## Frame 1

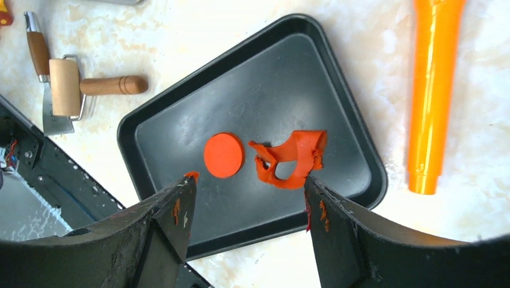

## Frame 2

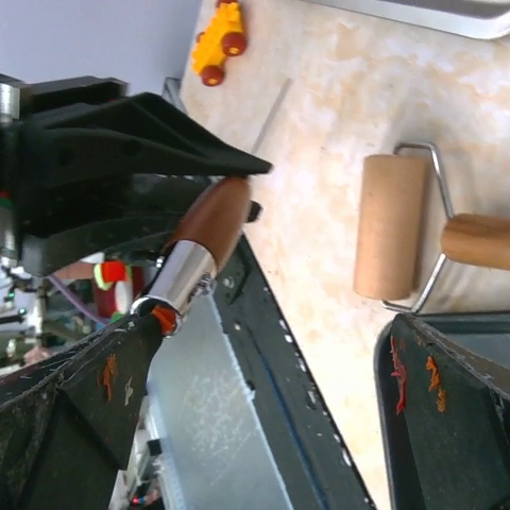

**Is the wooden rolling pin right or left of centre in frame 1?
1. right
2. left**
2.

